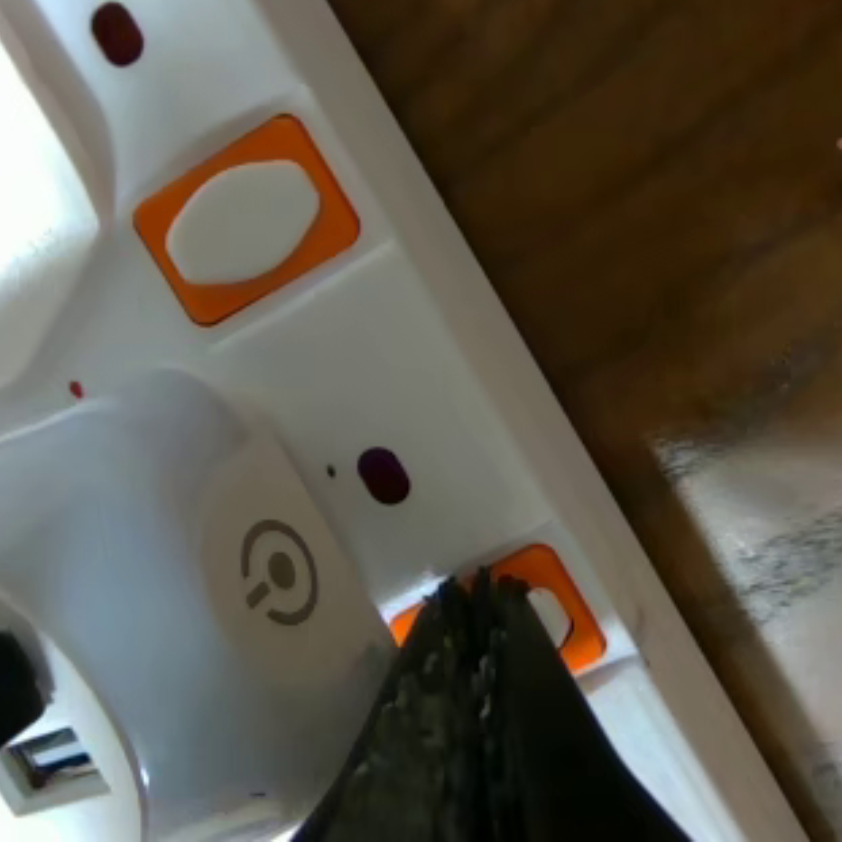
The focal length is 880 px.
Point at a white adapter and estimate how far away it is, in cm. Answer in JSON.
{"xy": [115, 534], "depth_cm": 7.3}
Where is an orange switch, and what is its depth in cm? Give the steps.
Pixel: (247, 220)
Endpoints: (163, 274), (328, 171)
Size in pixels = √((328 − 163)² + (274 − 171)²) = 195 px
True size ≈ 2.2 cm
Distance from the camera = focal length × true size / size in pixels = 880 × 2.2 / 195 = 9.9 cm
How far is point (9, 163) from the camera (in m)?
0.097
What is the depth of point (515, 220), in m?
0.108
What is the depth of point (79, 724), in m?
0.074
